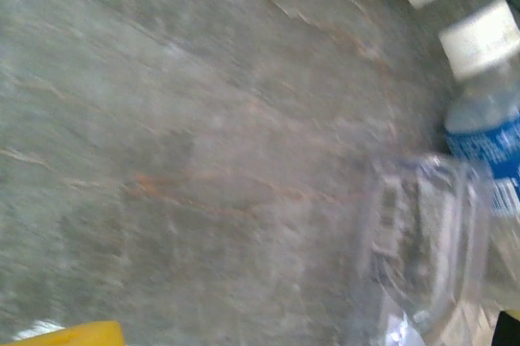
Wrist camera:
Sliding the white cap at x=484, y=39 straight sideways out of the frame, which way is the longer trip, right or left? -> Left
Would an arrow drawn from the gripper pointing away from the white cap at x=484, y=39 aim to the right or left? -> Left
